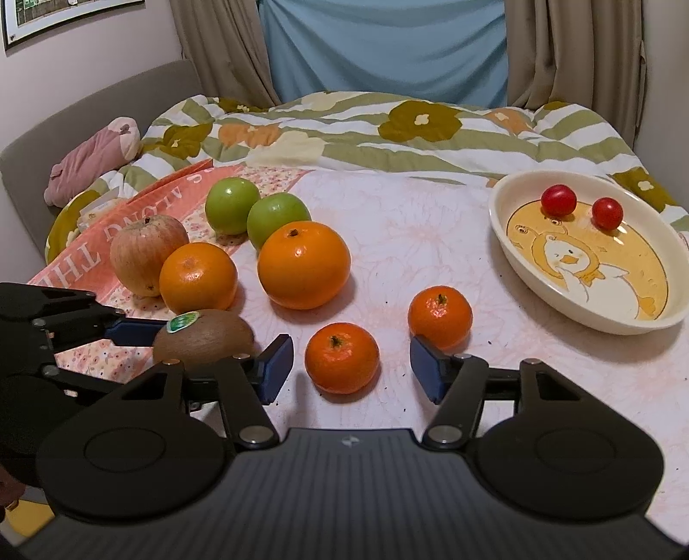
Does the dish located at (538, 293) or pixel (142, 160) sit farther from the camera?
Answer: Pixel (142, 160)
Which one is closer to the lens, the oranges located at (303, 265) or the kiwi located at (203, 338), in this image?
Answer: The kiwi
What's the distance from my viewpoint to pixel (93, 166)?
Answer: Around 0.748 m
please estimate depth for pixel (439, 420)
Answer: Around 0.063 m
how far away is pixel (217, 221) from the camera in this shot
Answer: Around 0.273 m
distance camera pixel (228, 196)
Answer: Around 0.269 m
What distance is pixel (589, 174) from the camera at?
Answer: Around 0.599 m
The oranges located at (303, 265) from the kiwi located at (203, 338), distance?
Answer: Around 0.073 m
